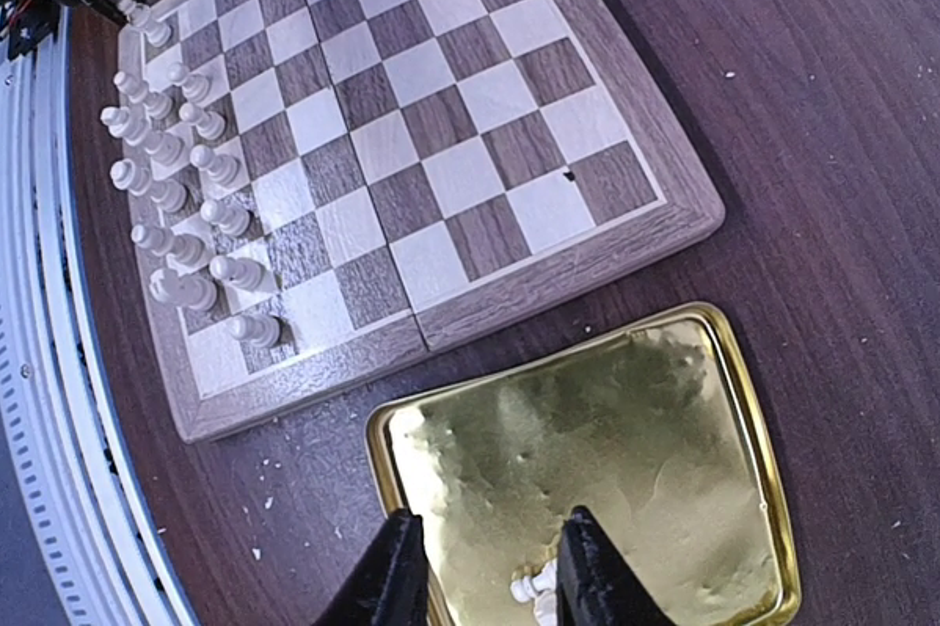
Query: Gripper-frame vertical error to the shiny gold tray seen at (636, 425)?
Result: down by 80 millimetres
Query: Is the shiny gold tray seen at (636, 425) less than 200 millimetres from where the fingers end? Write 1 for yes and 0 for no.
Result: 1
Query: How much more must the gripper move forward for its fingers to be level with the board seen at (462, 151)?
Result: around 175 millimetres
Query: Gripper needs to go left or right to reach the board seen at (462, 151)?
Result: left
